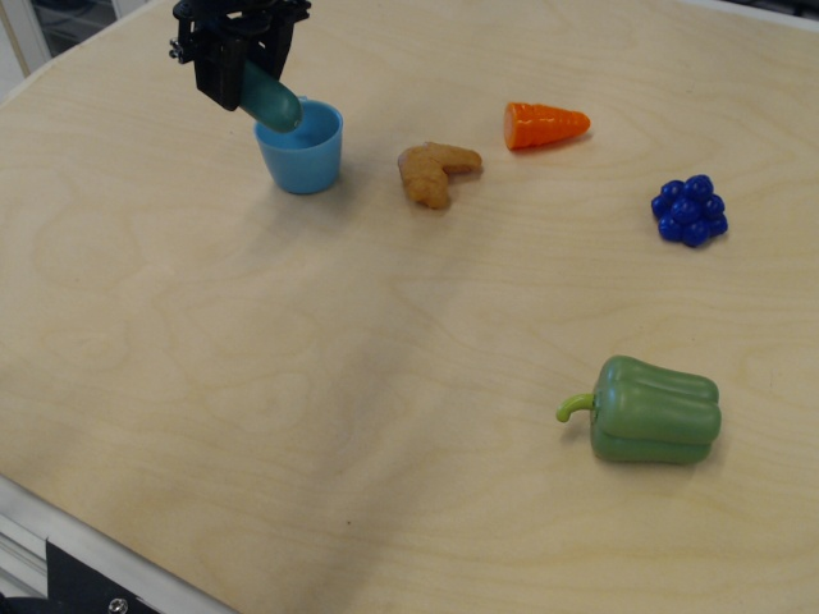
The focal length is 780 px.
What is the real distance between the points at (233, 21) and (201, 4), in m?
0.033
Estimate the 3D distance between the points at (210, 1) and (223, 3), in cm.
0.7
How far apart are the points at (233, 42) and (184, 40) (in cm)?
2.6
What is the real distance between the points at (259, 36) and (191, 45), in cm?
5.3
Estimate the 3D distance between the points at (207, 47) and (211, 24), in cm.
1.2
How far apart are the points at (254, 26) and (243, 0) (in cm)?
2.6
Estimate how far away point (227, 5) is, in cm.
40.5
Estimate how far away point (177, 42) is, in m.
0.402
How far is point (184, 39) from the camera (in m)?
0.401
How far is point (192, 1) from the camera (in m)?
0.398
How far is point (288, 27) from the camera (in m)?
0.446
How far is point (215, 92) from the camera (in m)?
0.450
